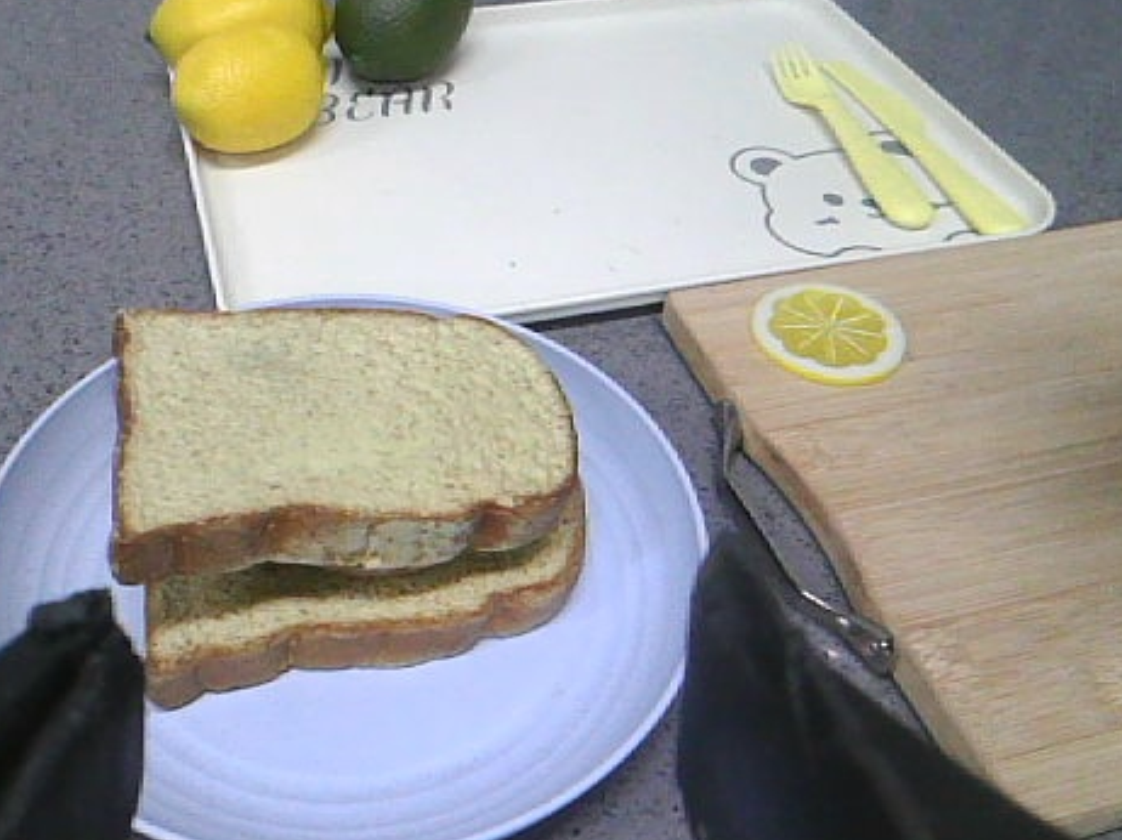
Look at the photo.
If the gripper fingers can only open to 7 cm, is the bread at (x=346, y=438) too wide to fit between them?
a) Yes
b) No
a)

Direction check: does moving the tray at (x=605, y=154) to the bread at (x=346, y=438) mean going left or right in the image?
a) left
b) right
a)

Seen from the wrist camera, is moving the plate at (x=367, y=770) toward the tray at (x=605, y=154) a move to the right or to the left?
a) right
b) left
a)

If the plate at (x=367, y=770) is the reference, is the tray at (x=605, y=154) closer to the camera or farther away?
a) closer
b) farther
b)

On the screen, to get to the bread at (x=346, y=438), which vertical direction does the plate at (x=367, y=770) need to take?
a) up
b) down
a)

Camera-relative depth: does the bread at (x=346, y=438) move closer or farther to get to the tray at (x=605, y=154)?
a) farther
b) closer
a)

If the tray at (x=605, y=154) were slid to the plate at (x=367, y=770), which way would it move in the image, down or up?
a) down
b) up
a)

